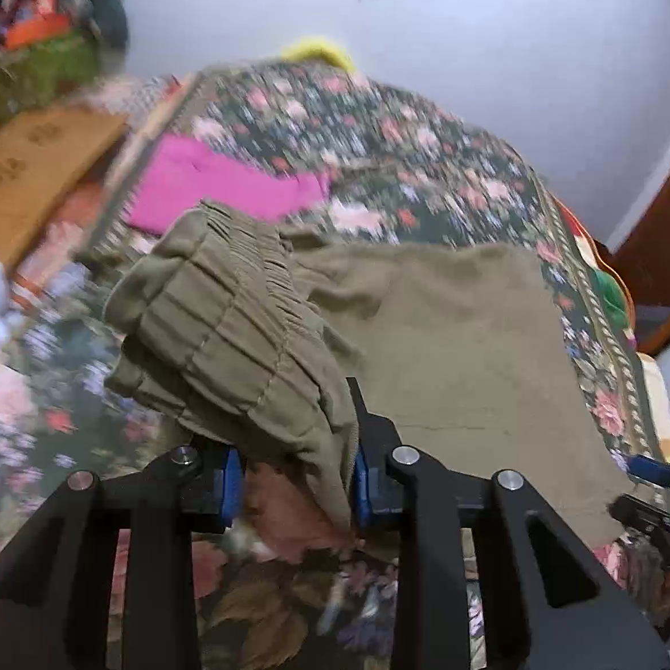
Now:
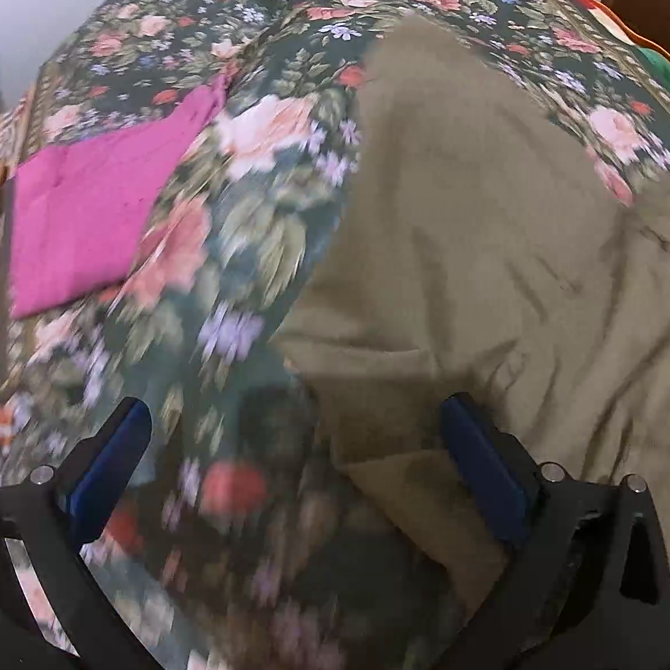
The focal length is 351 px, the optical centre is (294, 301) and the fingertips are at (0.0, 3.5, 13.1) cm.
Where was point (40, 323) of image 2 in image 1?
[139, 236]
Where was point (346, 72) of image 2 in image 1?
[405, 214]
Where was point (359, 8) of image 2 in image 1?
[424, 183]
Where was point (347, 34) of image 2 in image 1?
[411, 195]
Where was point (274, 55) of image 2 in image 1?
[371, 185]
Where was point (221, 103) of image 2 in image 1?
[327, 193]
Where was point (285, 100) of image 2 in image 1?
[370, 210]
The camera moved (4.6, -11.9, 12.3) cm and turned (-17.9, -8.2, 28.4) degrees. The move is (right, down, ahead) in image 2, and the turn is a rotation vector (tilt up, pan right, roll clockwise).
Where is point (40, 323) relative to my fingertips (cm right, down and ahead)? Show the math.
Same point in image 1: (139, 236)
Lens distortion: large, but it mostly cancels out here
Corrected for the turn = (139, 236) rotated by (17.9, 8.2, -28.4) degrees = (146, 199)
Shift in y = 199 - 323 = -124 px
Pixels from centre = 199 - 301 = -102 px
Depth = (focal length · move down - pixels from centre · move ahead) / shift = (351 · (-11.9) - (-102) · 12.3) / (-124) = (-4176.9 - (-1254.6)) / (-124) = -2922.3 / (-124) = 23.6 cm
Right of the camera ≈ -21.3 cm
Down from the camera ≈ 1.8 cm
Offset = (right, down, depth) - fingertips = (-21.3, 1.8, 23.6) - (0.0, 3.5, 13.1) = (-21.3, -1.7, 10.5) cm
If I closed now, would that point be between the fingertips? no
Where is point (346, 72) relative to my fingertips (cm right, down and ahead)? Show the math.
Same point in image 1: (405, 214)
Lens distortion: too large to triangulate
Depth ≈ 14.8 cm
Right of the camera ≈ 2.6 cm
Down from the camera ≈ -11.6 cm
Offset = (right, down, depth) - fingertips = (2.6, -11.6, 14.8) - (0.0, 3.5, 13.1) = (2.6, -15.1, 1.7) cm
If I closed now, would that point be between the fingertips? no
